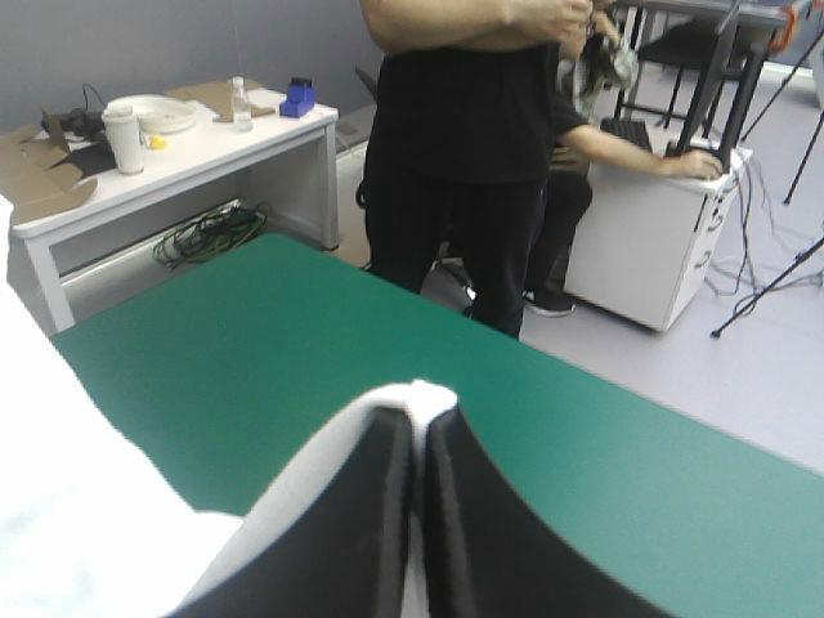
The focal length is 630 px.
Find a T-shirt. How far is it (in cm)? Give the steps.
Location: (465, 116)
Edges: (376, 113), (551, 113)
Size in the image = 551 - 376 = 175 px
Physical size ~ 38.0 cm
Depth = focal length * physical size / size in the image = 630 * 38.0 / 175 = 136.8 cm
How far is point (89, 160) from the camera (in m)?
1.970
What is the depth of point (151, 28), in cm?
241.9
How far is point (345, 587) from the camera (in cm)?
6.3
